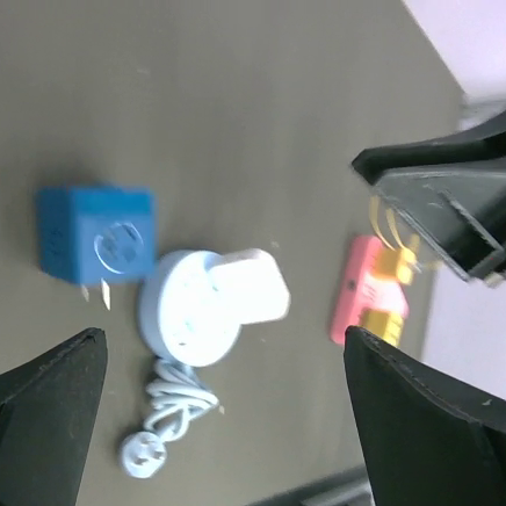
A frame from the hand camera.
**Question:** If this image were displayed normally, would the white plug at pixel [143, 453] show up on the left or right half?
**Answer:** left

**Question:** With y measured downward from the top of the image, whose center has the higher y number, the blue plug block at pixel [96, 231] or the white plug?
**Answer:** the white plug

